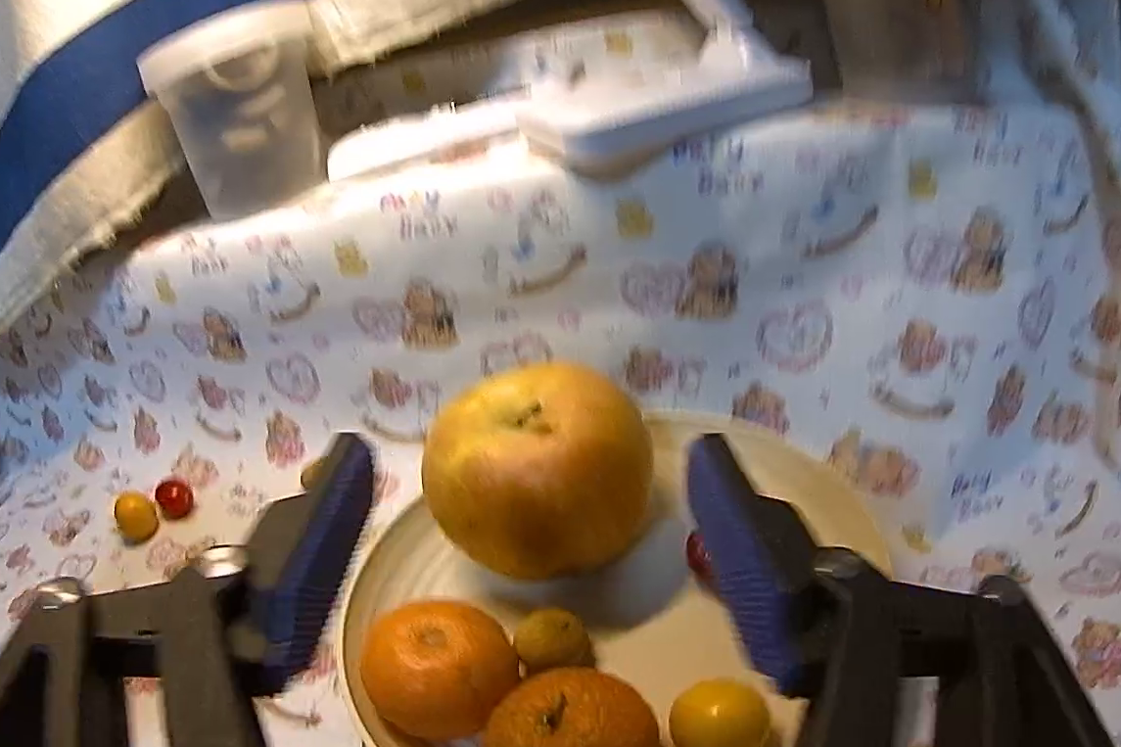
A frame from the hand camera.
### The big yellow apple at (x=539, y=454) width, in mm? Reply in plain English.
For the big yellow apple at (x=539, y=454), the width is 81 millimetres.

### Which is nearest the camera out of the small red fruit at (x=175, y=498) and the big yellow apple at (x=539, y=454)? Reply in plain English.
Out of the small red fruit at (x=175, y=498) and the big yellow apple at (x=539, y=454), closest to the camera is the big yellow apple.

